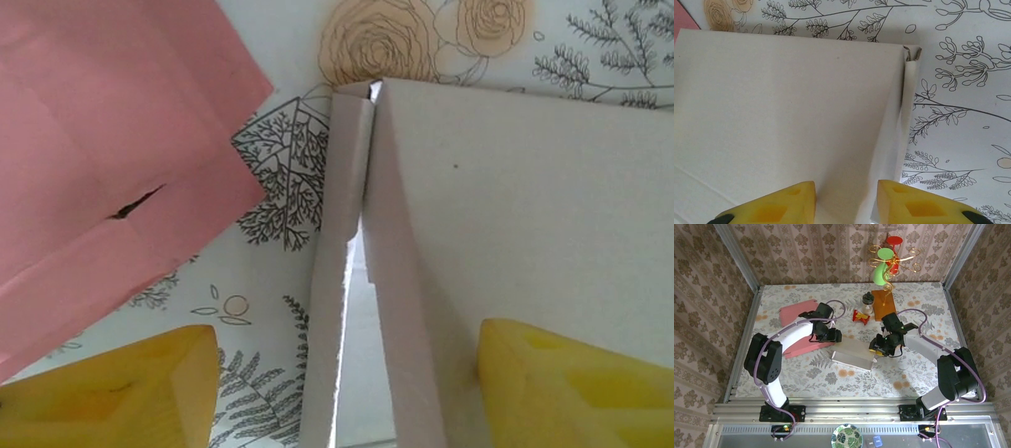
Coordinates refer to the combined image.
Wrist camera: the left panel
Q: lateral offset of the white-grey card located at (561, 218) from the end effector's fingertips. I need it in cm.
For the white-grey card located at (561, 218): 5.6 cm right.
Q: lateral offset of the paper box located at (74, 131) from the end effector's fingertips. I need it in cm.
For the paper box located at (74, 131): 6.3 cm left.
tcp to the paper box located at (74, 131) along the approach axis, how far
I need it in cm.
I'd say 3.5 cm.
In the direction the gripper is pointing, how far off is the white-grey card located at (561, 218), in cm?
It's 3.8 cm.
